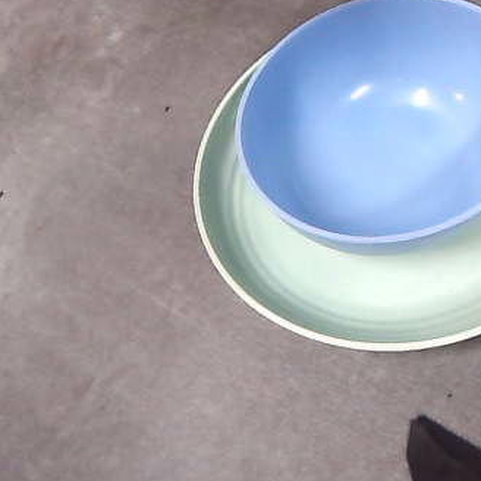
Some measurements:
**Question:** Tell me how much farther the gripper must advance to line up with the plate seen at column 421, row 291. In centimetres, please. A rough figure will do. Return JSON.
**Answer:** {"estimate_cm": 19}

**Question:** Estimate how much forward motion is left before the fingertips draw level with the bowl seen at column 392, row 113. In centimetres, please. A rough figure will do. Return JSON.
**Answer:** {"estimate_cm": 27}

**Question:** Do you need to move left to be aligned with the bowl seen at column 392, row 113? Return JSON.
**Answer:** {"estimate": false}

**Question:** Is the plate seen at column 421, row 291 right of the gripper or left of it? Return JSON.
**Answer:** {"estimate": "right"}

